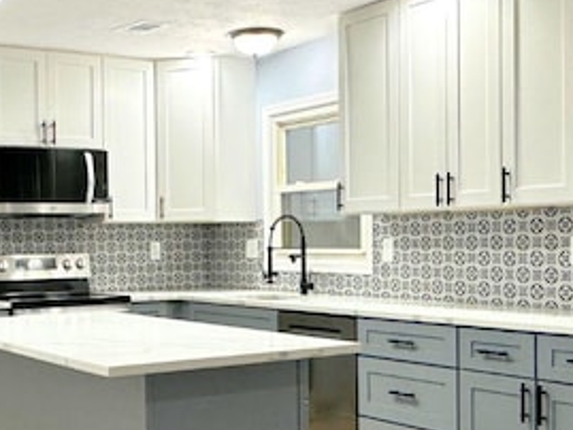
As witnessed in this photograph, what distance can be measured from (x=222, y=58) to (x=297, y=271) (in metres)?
1.44

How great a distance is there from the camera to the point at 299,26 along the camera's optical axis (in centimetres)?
521

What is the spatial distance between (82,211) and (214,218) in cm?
88

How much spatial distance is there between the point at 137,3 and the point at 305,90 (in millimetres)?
1433

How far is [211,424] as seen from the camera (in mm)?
2806

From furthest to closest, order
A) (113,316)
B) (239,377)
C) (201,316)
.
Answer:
1. (201,316)
2. (113,316)
3. (239,377)

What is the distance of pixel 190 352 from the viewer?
267 cm

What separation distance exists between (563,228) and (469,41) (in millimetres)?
913

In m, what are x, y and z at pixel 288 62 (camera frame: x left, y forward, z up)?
(0.00, 5.79, 0.94)

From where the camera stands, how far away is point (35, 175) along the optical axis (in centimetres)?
528

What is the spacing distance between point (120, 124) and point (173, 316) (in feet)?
4.14

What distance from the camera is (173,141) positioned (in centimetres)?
588

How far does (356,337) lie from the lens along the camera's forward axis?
4.31 m

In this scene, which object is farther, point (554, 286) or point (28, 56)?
point (28, 56)

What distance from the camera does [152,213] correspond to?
19.2 feet

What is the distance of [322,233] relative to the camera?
5.58 m

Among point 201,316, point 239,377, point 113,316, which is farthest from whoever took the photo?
point 201,316

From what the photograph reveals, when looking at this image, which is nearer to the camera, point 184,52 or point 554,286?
point 554,286

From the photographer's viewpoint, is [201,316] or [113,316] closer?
[113,316]

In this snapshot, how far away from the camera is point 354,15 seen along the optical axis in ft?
15.7

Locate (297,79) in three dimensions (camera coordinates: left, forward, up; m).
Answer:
(-0.05, 5.72, 0.82)

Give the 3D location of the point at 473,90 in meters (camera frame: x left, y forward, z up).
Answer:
(-0.80, 4.19, 0.54)

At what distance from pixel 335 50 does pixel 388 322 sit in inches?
76.4
